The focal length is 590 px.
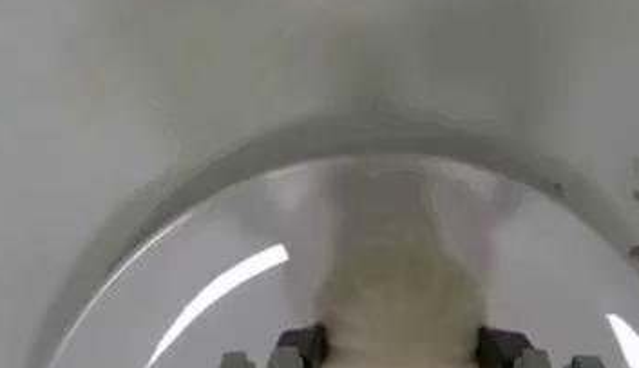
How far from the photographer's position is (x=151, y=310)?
0.29 meters

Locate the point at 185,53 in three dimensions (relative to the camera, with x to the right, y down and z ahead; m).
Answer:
(-0.067, -0.066, 0.311)

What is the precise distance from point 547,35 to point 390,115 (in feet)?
0.33

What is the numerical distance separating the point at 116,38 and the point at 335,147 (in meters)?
0.12

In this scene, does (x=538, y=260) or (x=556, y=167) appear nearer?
(x=538, y=260)

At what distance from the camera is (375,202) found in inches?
11.33

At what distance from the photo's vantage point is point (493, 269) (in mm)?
290

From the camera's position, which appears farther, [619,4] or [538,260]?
[619,4]

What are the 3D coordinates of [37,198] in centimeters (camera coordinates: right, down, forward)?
(-13.9, 0.7, 30.5)

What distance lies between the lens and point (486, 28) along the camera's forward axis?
0.32 m

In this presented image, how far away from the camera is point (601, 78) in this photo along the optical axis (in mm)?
319

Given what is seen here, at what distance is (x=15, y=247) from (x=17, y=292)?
0.02 meters

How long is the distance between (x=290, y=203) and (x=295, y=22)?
0.323 feet

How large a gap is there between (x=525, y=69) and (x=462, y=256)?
0.364 feet

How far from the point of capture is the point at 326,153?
0.31m

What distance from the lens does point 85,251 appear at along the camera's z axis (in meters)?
0.30

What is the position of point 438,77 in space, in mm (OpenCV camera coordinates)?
(65, -57, 316)

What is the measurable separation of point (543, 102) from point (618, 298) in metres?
0.11

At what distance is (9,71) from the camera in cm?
30.8

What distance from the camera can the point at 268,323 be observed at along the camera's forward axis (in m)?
0.30
